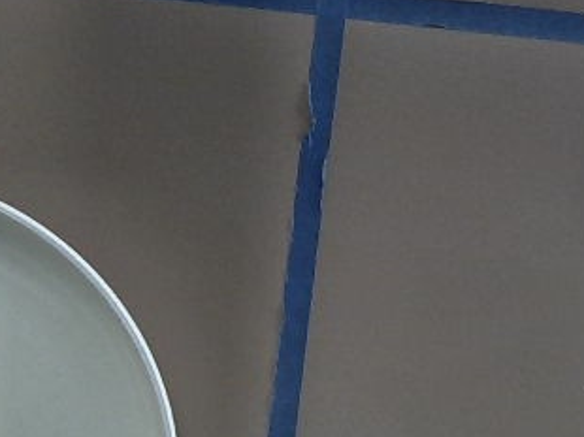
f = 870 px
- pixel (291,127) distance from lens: 0.303 meters
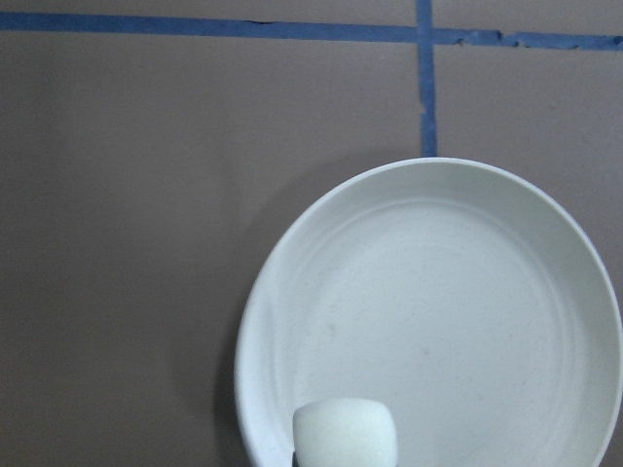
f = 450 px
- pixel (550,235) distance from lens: 0.250 meters
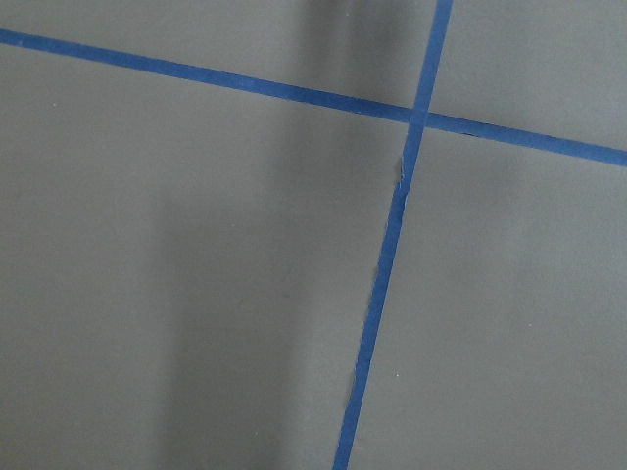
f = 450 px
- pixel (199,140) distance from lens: 0.316 meters
